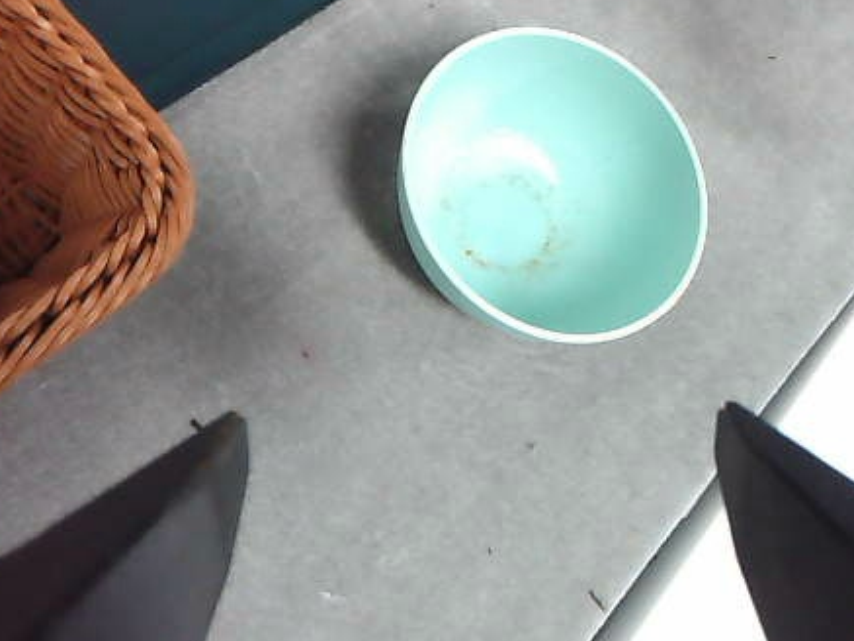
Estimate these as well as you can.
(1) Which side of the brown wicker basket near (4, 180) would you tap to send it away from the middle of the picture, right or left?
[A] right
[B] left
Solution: [A]
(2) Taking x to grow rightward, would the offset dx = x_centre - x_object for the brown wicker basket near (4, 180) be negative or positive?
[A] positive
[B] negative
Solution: [A]
